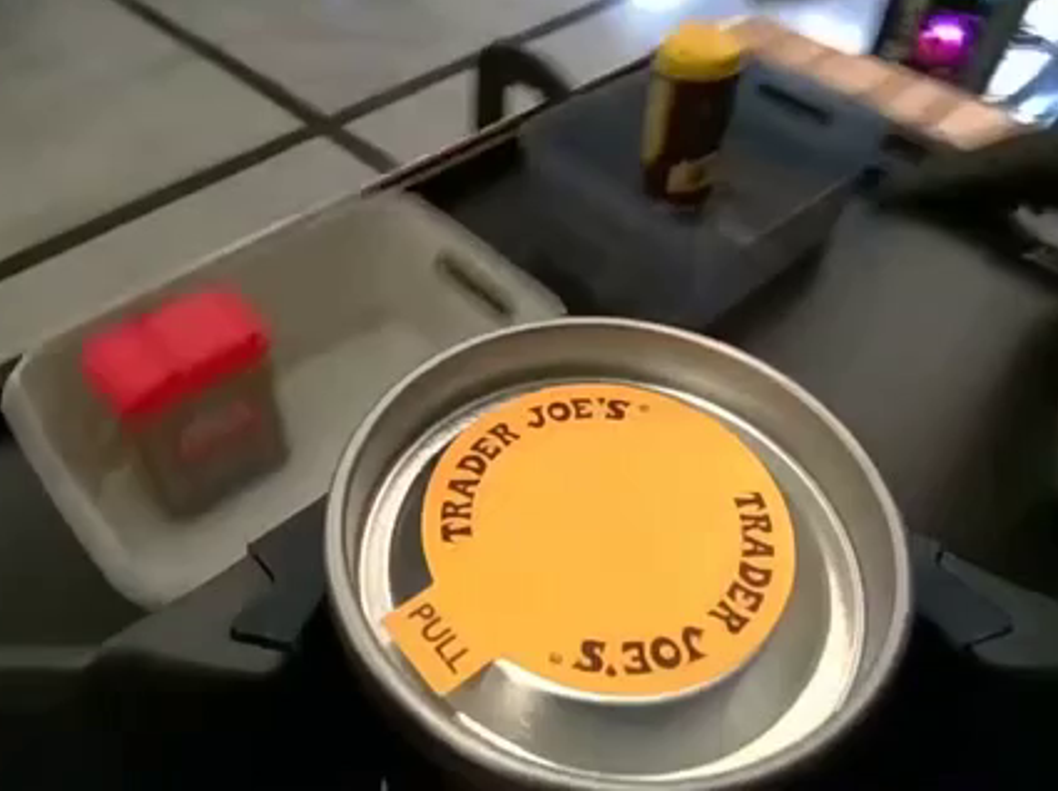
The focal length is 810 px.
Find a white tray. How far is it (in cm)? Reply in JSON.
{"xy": [372, 282], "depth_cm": 43.1}
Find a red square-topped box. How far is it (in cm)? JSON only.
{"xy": [173, 364], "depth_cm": 31.2}
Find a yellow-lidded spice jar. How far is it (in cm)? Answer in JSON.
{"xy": [698, 58], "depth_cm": 45.9}
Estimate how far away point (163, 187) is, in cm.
204.3
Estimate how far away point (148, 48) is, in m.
2.60
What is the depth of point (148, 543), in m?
0.35
